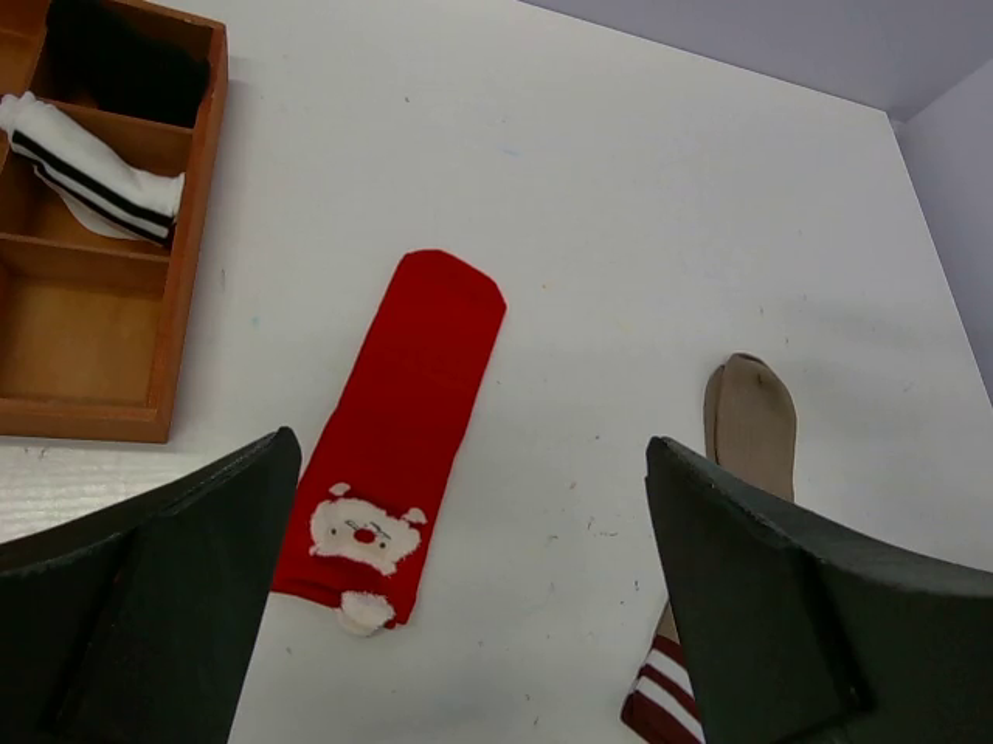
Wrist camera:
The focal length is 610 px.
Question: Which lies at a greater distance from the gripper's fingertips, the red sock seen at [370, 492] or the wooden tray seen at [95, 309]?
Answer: wooden tray

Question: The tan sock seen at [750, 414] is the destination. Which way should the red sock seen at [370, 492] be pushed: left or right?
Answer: right

